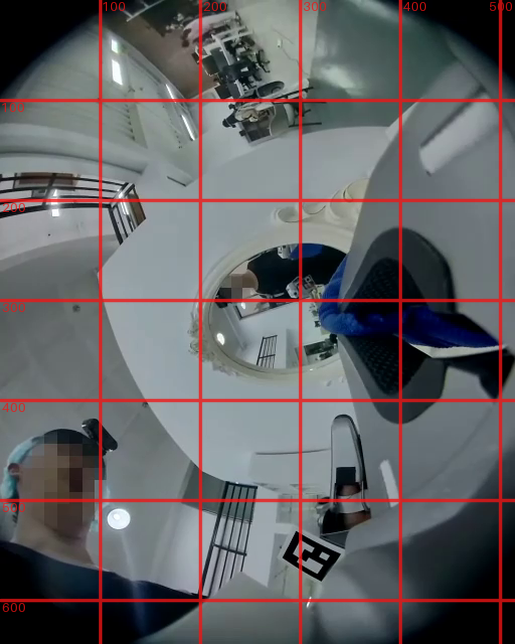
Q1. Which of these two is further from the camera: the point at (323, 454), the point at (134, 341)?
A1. the point at (323, 454)

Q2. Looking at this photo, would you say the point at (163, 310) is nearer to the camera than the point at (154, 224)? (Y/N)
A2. N

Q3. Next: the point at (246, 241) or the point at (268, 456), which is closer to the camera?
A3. the point at (246, 241)

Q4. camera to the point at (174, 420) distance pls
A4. 109.5 cm

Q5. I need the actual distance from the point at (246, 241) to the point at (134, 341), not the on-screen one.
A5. 77.9 cm

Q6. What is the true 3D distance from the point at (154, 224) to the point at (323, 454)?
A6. 182.6 cm

